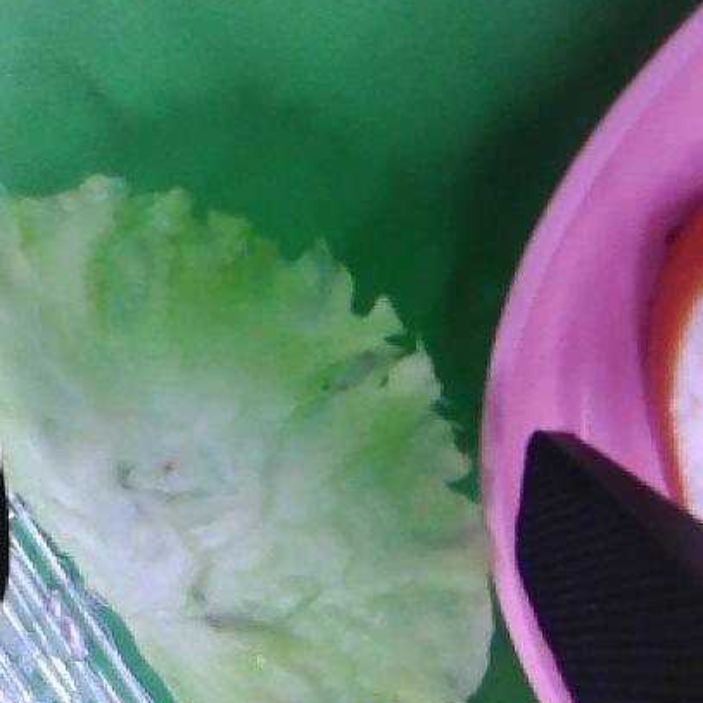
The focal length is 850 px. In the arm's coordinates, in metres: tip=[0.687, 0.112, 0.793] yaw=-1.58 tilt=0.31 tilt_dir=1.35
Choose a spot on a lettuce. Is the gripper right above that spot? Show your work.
Lettuce: pixel (213, 465)
Going straight down, the gripper lands at: (276, 466)
Offset right in the picture ≈ -0.010 m
Offset up in the picture ≈ -0.001 m
Picture right, in the arm's axes = (cos(yaw), sin(yaw)) = (cos(-1.58), sin(-1.58)) = (-0.009, -1.000)
Picture up, in the arm's axes = (-sin(yaw), cos(yaw)) = (1.000, -0.009)
Move = offset right × picture right + offset up × picture up = -0.010 × (-0.009, -1.000) + (-0.001) × (1.000, -0.009) = (-0.001, 0.010) m
Goal = tip + move = (0.687, 0.112) + (-0.001, 0.010) = (0.686, 0.122) m
Length of the move = √((-0.001)² + 0.010²) = 0.010 m
Lined up (within 0.02 m)? 0.010 < 0.02, so yes
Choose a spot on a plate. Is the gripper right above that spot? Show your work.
Plate: pixel (581, 329)
Going straight down, the gripper lands at: (276, 466)
Offset right in the picture ≈ 0.043 m
Offset up in the picture ≈ 0.017 m
Picture right, in the arm's axes = (cos(yaw), sin(yaw)) = (cos(-1.58), sin(-1.58)) = (-0.009, -1.000)
Picture up, in the arm's axes = (-sin(yaw), cos(yaw)) = (1.000, -0.009)
Move = offset right × picture right + offset up × picture up = 0.043 × (-0.009, -1.000) + 0.017 × (1.000, -0.009) = (0.017, -0.043) m
Goal = tip + move = (0.687, 0.112) + (0.017, -0.043) = (0.704, 0.069) m
Length of the move = √(0.017² + (-0.043)²) = 0.046 m
Lined up (within 0.02 m)? 0.046 ≥ 0.02, so no
